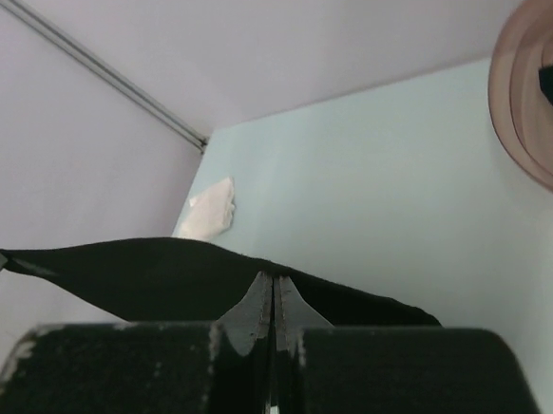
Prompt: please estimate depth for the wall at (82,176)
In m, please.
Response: Approximately 0.860 m.

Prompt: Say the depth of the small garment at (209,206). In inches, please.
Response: The depth is 33.7 in.

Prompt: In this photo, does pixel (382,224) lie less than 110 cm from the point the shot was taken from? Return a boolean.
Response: true

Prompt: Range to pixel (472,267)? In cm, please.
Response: 45.7 cm.

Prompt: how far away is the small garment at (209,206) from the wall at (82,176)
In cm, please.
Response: Estimated: 30.6 cm.

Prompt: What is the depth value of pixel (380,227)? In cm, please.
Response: Looks like 56.8 cm.

